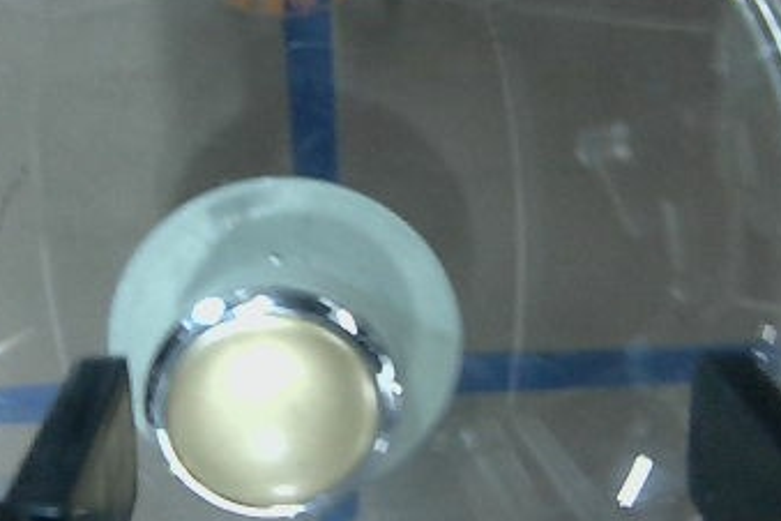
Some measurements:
The lateral move that lines the hand up with the knob @ (268, 397) is 2.3 centimetres left.
The fingertips would draw level with the knob @ (268, 397) after a forward move of 2.0 centimetres.
